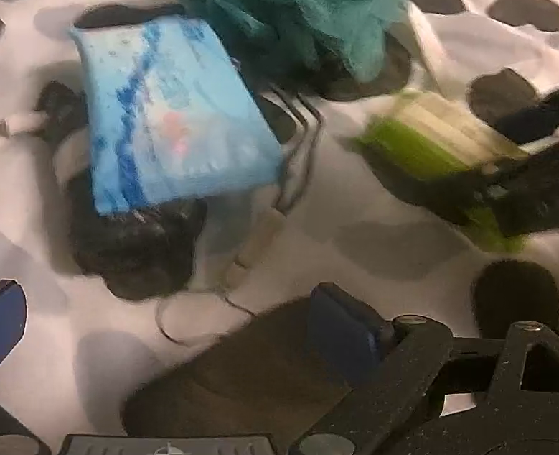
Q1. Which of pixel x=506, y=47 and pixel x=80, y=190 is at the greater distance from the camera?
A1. Looks like pixel x=506, y=47.

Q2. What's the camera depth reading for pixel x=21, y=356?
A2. Depth: 0.18 meters.

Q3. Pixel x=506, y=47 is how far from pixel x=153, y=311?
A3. About 0.28 meters, straight-line.

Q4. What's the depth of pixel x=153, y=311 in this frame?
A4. Pixel x=153, y=311 sits about 0.21 meters away.

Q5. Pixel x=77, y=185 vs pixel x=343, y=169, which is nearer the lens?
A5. I'd say pixel x=77, y=185.

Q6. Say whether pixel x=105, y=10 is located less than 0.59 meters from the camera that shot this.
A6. Yes

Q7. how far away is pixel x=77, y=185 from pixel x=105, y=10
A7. Roughly 0.17 meters in a straight line.

